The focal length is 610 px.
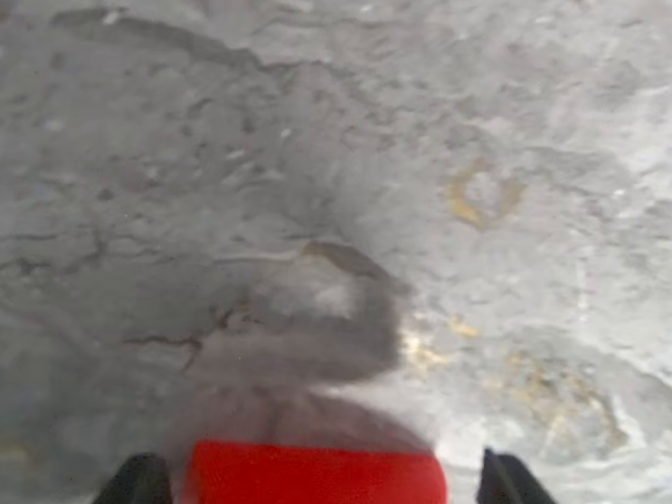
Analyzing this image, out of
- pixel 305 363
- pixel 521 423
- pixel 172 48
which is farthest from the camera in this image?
pixel 521 423

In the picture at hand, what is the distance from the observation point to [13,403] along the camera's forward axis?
0.318ft

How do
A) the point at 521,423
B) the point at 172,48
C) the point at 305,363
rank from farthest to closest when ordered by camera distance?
the point at 521,423 > the point at 305,363 > the point at 172,48

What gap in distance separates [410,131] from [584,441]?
0.079 m

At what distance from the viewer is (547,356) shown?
12.7 centimetres

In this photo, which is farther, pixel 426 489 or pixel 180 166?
pixel 426 489

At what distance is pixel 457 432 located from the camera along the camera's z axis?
4.99 inches

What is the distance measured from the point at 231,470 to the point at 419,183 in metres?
0.055

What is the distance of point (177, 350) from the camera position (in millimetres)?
102

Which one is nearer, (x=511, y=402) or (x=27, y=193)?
(x=27, y=193)

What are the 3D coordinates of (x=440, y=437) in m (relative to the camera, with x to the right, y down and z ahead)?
(0.020, 0.033, 0.126)

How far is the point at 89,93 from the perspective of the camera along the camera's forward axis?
8.2 cm

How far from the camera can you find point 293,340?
0.352 ft

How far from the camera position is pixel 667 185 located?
0.393 feet

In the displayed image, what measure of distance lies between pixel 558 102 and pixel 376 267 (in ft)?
0.138

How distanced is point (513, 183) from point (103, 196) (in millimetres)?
69

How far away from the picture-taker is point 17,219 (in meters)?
0.086

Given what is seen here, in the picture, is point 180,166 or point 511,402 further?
point 511,402

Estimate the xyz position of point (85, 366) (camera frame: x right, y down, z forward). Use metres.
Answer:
(-0.039, 0.016, 0.098)

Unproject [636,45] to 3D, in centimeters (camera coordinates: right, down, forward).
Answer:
(5.4, -3.5, 10.6)

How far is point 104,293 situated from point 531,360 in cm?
8.1

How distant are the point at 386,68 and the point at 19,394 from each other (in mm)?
74

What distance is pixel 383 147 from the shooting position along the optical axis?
3.89 inches
